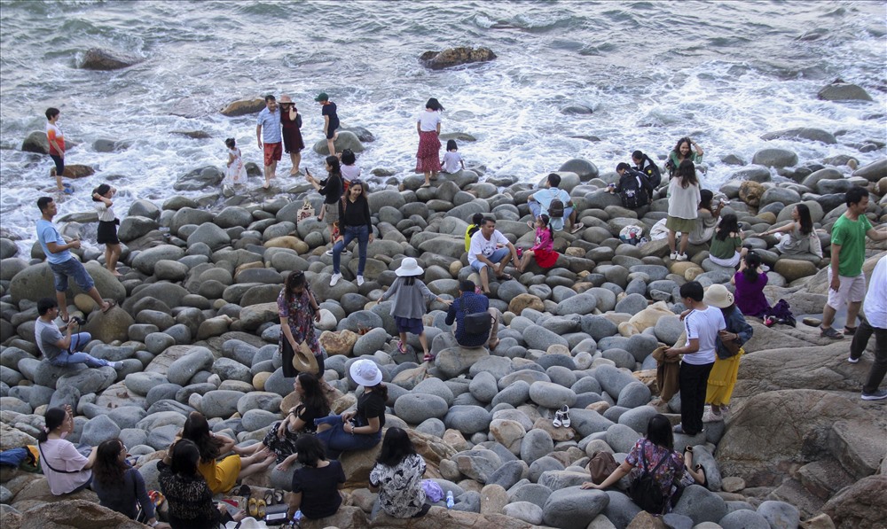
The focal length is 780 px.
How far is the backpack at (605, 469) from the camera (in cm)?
678.9
